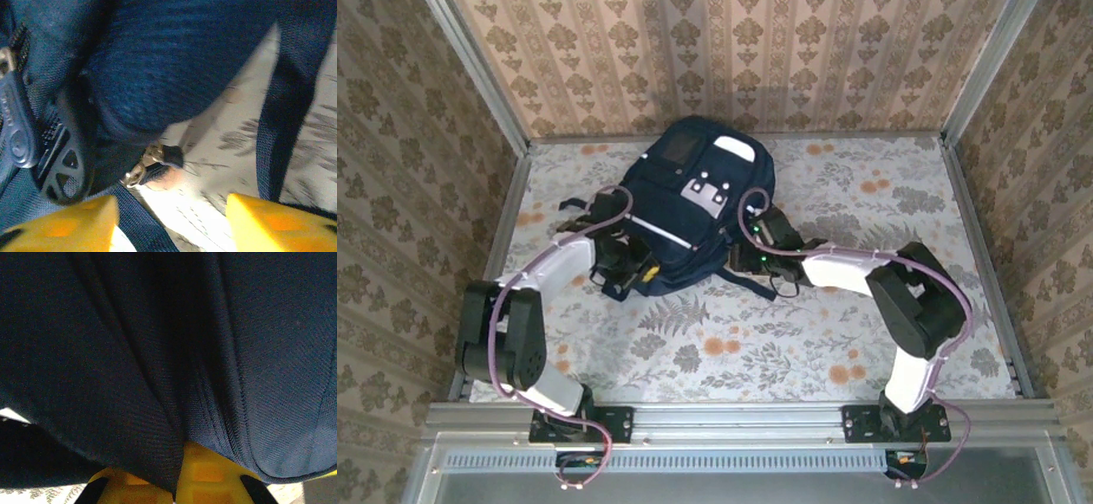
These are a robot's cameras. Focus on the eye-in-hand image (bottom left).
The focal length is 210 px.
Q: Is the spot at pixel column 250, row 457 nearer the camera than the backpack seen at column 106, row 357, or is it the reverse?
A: the backpack seen at column 106, row 357
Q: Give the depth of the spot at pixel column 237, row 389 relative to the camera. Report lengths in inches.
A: Roughly 4in.
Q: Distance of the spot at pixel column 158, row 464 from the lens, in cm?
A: The spot at pixel column 158, row 464 sits about 7cm away.
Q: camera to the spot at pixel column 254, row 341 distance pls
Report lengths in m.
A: I'd estimate 0.08m.
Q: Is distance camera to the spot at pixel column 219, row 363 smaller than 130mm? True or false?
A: true
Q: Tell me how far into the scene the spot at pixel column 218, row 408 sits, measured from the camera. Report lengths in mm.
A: 97mm from the camera.
